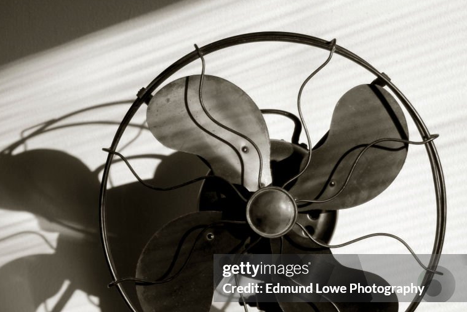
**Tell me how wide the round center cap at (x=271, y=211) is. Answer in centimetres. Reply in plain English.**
In reality, the round center cap at (x=271, y=211) is 4.6 cm wide.

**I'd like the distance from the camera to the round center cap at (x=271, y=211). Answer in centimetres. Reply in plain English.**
The round center cap at (x=271, y=211) has a depth from the camera of 60.0 cm.

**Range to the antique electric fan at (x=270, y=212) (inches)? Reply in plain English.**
From the lens, the antique electric fan at (x=270, y=212) is about 23.6 in away.

